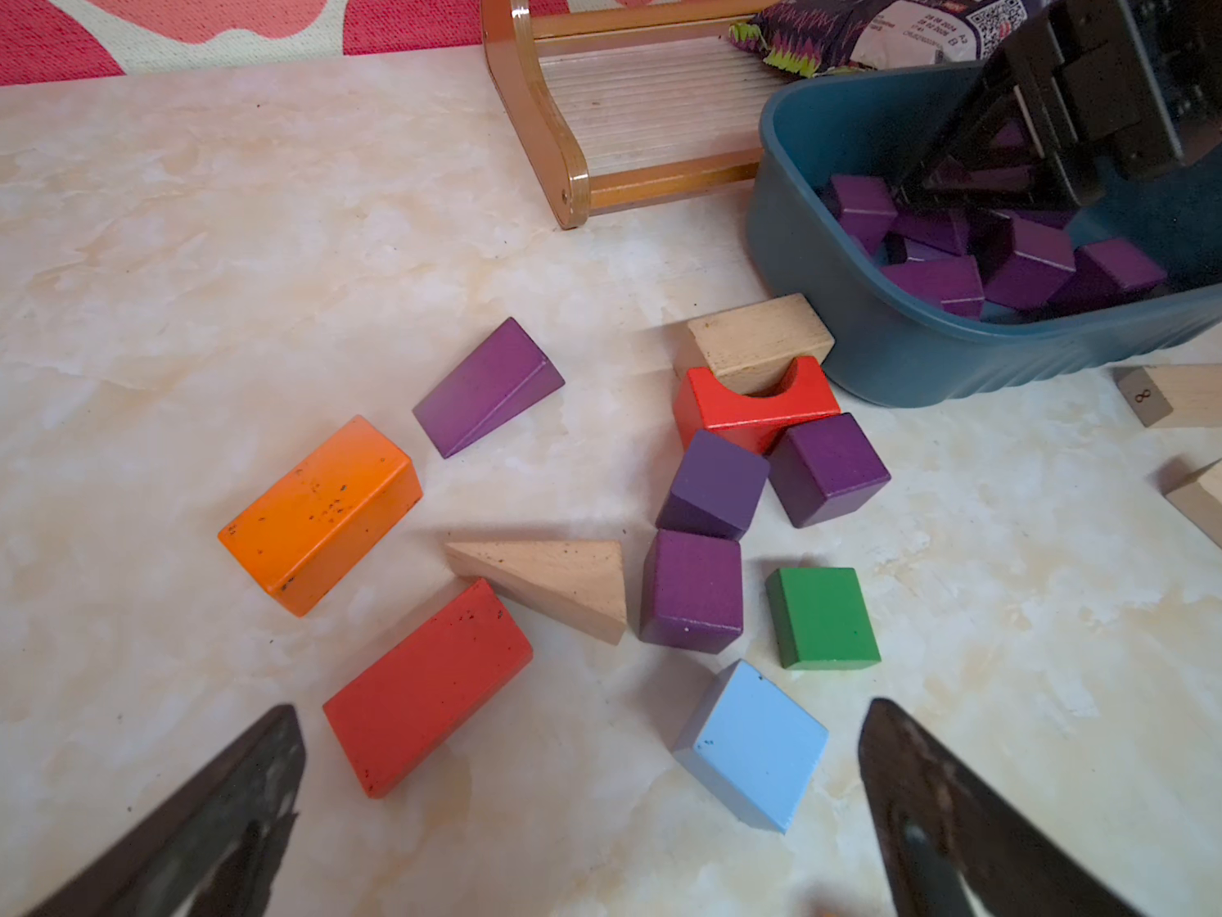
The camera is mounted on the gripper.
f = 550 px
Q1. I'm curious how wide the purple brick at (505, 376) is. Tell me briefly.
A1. The breadth of the purple brick at (505, 376) is about 0.032 metres.

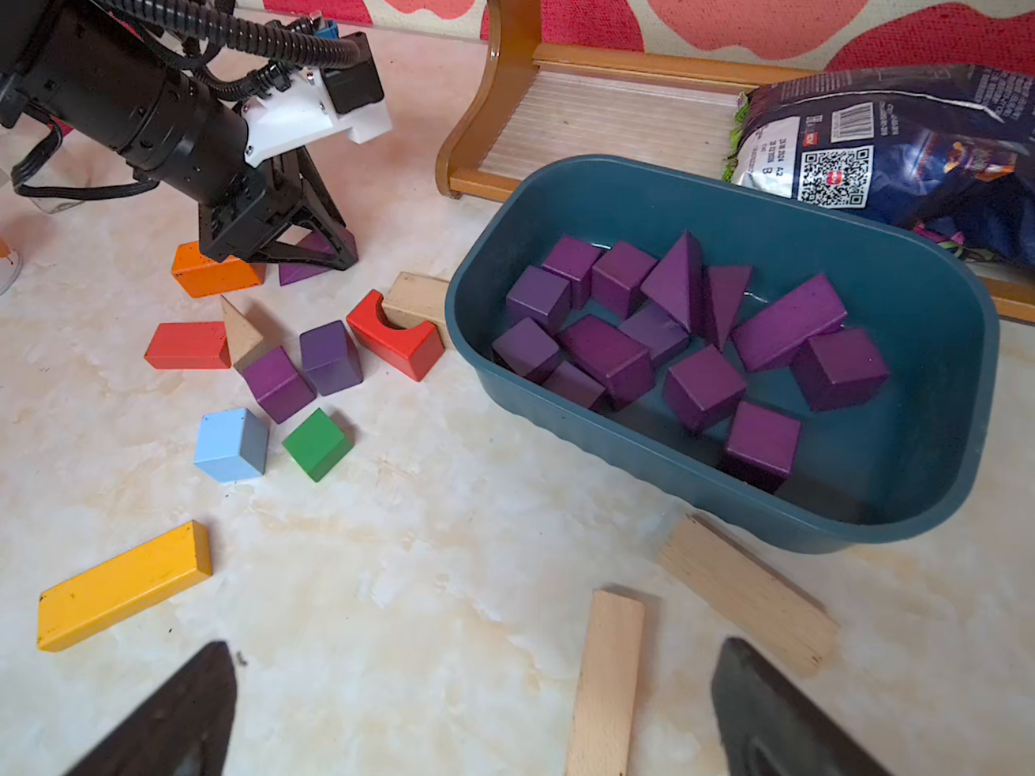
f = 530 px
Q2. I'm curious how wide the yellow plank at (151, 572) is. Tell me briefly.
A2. The breadth of the yellow plank at (151, 572) is about 0.033 metres.

